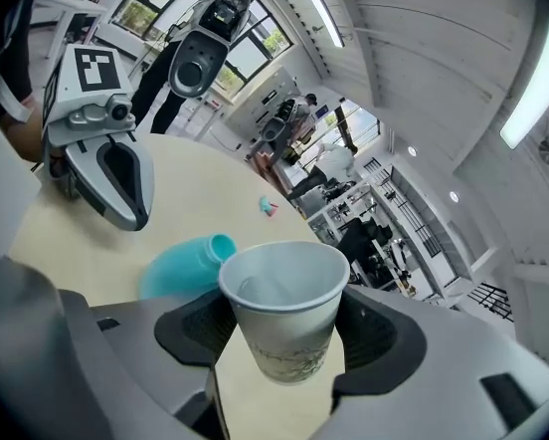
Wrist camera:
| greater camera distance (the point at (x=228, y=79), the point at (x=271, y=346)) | the point at (x=228, y=79) |
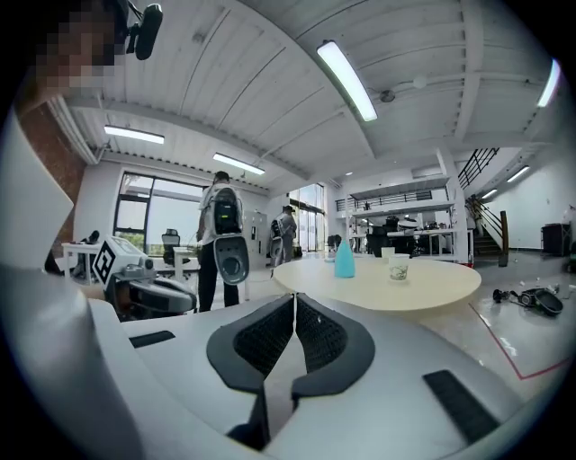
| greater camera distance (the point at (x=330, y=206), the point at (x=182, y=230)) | the point at (x=330, y=206) |
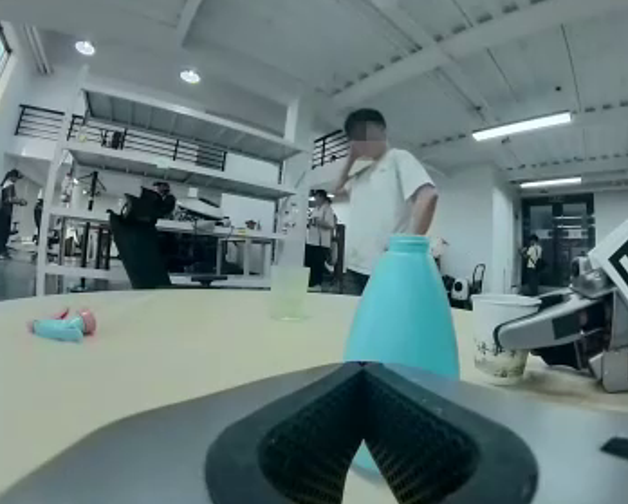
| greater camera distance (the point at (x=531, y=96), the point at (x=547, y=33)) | the point at (x=531, y=96) |
